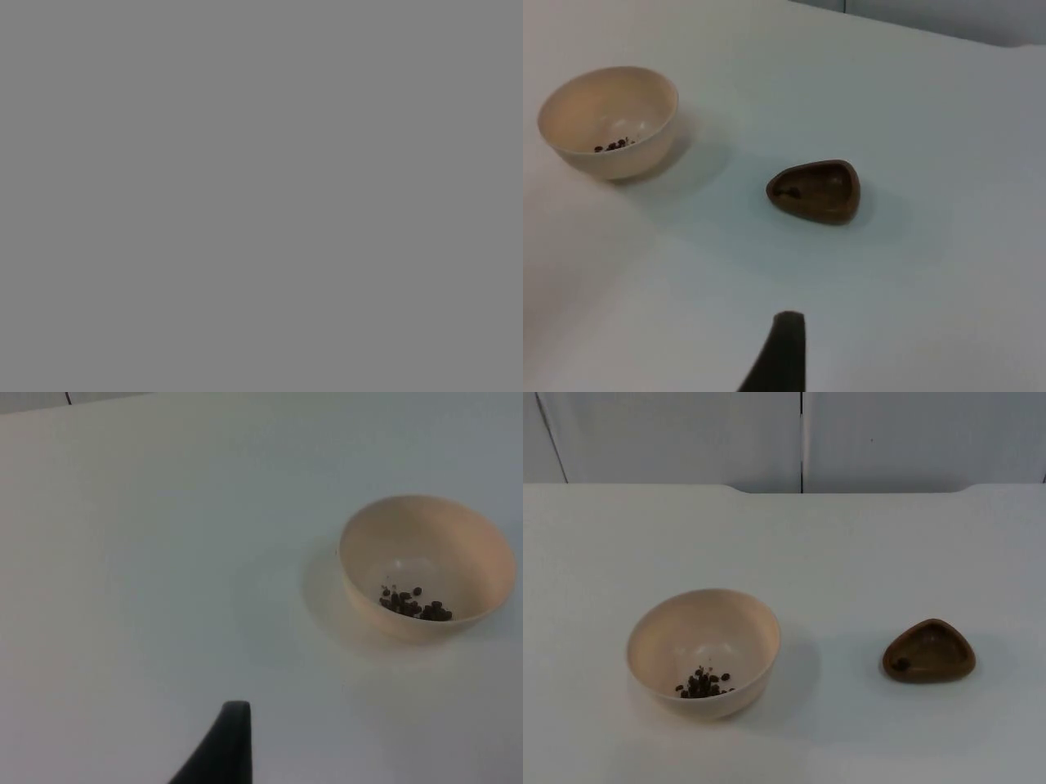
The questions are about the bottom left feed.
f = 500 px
The bowl at (426, 566) width in centimetres? Leave out the unit.
=> 14.4
